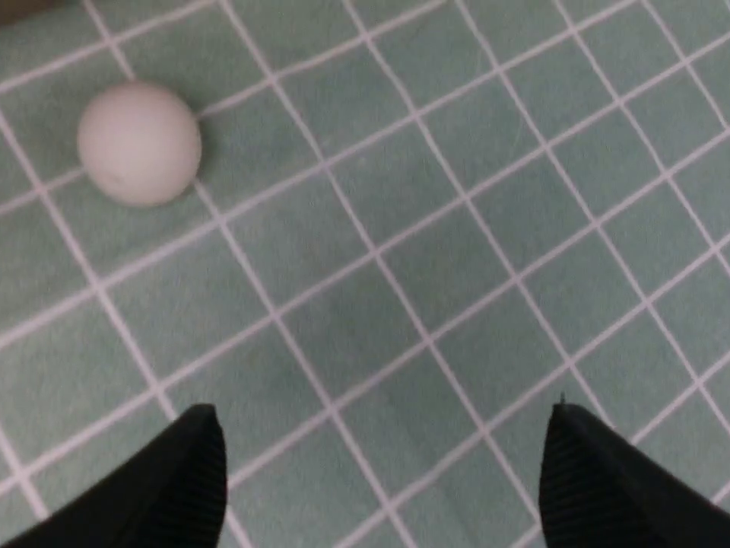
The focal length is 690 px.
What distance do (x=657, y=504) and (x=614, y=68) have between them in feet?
0.944

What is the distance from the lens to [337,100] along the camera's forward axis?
0.920 feet

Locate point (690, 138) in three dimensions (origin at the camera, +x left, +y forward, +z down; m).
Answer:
(-0.156, 0.330, -0.065)

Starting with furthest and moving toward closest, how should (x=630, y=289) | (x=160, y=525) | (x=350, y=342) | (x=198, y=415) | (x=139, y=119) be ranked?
(x=630, y=289)
(x=350, y=342)
(x=139, y=119)
(x=198, y=415)
(x=160, y=525)

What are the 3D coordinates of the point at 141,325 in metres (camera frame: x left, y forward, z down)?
(0.077, 0.237, 0.018)

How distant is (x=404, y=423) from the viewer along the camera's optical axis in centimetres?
25.4

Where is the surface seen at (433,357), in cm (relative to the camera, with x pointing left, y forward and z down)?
(-2.7, 26.4, 3.2)

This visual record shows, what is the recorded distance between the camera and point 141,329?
0.777 ft

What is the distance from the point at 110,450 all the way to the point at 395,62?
0.188 m

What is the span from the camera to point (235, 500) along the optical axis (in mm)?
231

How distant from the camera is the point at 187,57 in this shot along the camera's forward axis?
0.875ft

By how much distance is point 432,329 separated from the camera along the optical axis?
0.267 meters

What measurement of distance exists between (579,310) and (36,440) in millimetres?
209

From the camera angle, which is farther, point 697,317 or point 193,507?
point 697,317

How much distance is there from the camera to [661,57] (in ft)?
1.108

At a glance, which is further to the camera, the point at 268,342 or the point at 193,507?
the point at 268,342

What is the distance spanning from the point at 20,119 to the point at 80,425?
0.109 m

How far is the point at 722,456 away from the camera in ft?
0.950

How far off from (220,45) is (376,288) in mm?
113

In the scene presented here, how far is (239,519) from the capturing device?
0.230 m

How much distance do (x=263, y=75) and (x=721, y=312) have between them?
0.225 meters

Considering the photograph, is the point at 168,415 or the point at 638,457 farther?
the point at 168,415

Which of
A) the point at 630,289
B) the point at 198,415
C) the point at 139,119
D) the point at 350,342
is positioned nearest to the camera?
the point at 198,415
